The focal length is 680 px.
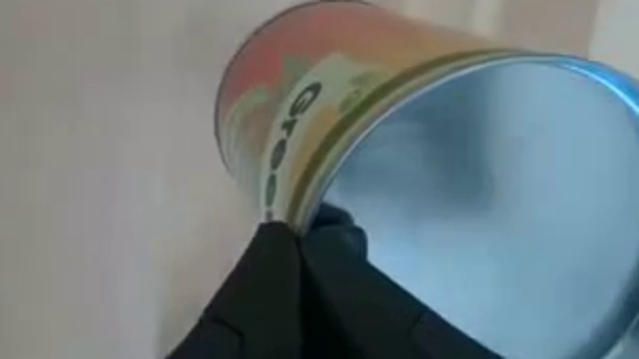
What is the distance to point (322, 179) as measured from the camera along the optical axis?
0.109 metres

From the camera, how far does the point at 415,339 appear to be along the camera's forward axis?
73 mm

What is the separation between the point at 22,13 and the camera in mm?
259

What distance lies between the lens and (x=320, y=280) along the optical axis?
0.284 feet

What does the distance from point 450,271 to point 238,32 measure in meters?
0.173

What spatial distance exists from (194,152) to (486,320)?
0.584 feet

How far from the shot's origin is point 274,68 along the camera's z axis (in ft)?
0.482

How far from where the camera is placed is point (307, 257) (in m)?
0.095

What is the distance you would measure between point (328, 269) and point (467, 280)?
61mm

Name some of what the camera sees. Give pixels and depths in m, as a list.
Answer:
- orange-labelled can (389, 166): 0.135 m

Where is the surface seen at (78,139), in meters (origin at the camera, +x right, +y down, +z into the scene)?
(-0.101, -0.017, 0.279)

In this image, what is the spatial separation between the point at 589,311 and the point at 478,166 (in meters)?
0.037

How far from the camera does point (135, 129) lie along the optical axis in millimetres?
285

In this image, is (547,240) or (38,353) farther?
(38,353)

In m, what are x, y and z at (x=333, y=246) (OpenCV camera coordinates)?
(0.002, 0.009, 0.098)

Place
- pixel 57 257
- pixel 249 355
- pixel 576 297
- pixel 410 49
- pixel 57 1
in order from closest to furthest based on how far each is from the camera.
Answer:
pixel 249 355 < pixel 410 49 < pixel 576 297 < pixel 57 1 < pixel 57 257

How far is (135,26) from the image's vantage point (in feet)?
0.894

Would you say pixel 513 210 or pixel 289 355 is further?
pixel 513 210
